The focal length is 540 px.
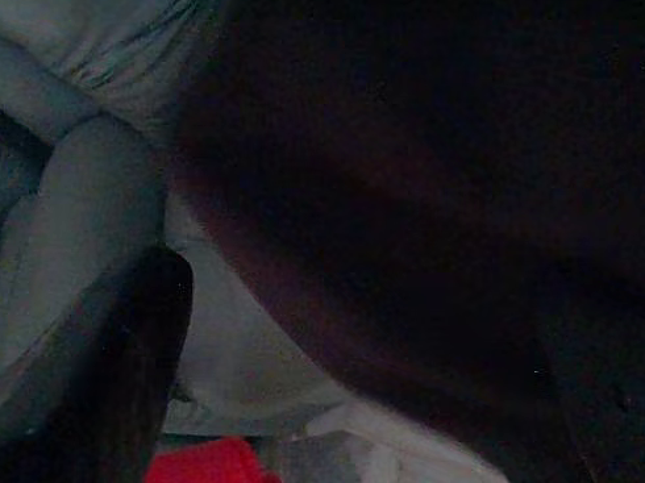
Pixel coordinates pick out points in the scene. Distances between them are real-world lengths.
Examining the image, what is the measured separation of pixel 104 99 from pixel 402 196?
91.0 cm

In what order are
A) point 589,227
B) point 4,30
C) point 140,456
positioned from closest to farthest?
point 140,456 < point 589,227 < point 4,30

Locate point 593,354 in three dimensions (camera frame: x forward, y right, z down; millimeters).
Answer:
(76, 39, 16)

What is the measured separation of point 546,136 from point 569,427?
0.050 meters

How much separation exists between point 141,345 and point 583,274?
70 millimetres

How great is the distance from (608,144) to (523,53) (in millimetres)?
23

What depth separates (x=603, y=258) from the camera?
87 millimetres

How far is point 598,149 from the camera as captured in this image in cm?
9.3

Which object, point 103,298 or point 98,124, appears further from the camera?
point 98,124

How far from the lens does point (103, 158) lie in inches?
34.33

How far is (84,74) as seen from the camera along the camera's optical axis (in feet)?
2.848

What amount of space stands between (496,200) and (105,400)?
0.244 ft

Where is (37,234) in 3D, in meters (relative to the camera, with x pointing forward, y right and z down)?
(0.855, -0.457, -0.010)

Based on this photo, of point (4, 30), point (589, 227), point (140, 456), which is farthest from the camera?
point (4, 30)

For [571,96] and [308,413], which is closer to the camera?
[571,96]

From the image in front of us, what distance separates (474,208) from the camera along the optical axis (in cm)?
9.9

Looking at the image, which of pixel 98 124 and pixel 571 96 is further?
pixel 98 124

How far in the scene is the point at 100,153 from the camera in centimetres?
87.8

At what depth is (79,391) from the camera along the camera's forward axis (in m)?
0.058

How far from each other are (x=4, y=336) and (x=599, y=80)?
3.013 ft

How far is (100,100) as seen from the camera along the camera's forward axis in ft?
2.958

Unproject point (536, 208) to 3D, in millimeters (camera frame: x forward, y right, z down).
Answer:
(96, 39, -6)

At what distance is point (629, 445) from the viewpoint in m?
0.066
